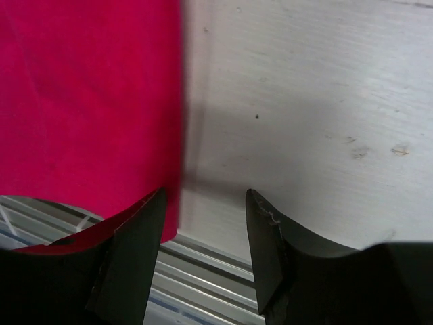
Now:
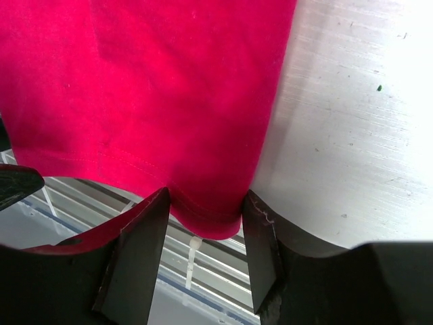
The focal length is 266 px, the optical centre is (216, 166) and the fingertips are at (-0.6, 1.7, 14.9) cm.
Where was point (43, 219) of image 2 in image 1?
[2, 239]
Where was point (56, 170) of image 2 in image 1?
[10, 189]
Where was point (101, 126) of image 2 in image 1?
[45, 151]
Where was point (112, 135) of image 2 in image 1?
[56, 158]
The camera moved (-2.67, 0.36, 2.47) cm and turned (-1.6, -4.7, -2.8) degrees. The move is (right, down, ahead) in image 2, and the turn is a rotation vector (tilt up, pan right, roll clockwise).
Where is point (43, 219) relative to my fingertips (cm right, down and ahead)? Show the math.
Same point in image 1: (2, 239)
Lens distortion: small
With the camera's turn undone = (2, 239) rotated by (1.6, 4.7, 2.8) degrees = (34, 218)
Disparity in x = 34 − 43 = -9 px, too small to triangulate
Depth by eye ≈ 30.2 cm
Right of the camera ≈ -19.9 cm
Down from the camera ≈ 6.1 cm
From the fingertips = (right, down, depth) − fingertips = (-19.9, 6.1, 30.2) − (-0.6, 1.7, 14.9) = (-19.3, 4.4, 15.3) cm
Is that point where the fingertips would close? no
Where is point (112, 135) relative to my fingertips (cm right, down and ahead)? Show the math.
Same point in image 1: (56, 158)
Lens distortion: small, but the parallax is too slight for a reliable depth
Depth by eye ≈ 15.7 cm
Right of the camera = (x − centre x) × depth / focal length = (112 − 216) × 15.7 / 266 = -6.1 cm
Down from the camera = (y − centre y) × depth / focal length = (135 − 166) × 15.7 / 266 = -1.8 cm
From the fingertips = (right, down, depth) − fingertips = (-6.1, -1.8, 15.7) − (-0.6, 1.7, 14.9) = (-5.5, -3.5, 0.8) cm
Is that point where the fingertips would close? no
